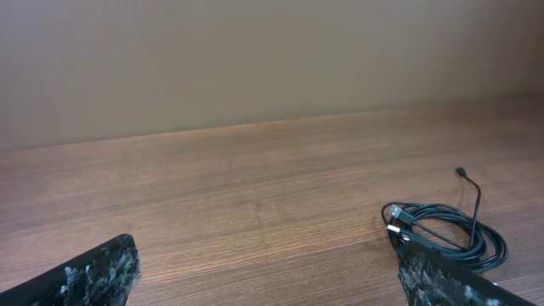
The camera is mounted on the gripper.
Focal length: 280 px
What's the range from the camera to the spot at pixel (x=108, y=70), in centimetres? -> 52.6 cm
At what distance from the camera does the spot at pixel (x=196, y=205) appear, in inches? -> 15.3 in
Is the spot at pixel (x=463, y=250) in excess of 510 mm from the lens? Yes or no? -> no
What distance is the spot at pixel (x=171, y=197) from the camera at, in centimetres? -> 40.4 cm
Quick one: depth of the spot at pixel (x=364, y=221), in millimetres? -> 352 mm
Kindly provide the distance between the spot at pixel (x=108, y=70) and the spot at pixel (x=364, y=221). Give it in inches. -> 20.8 in
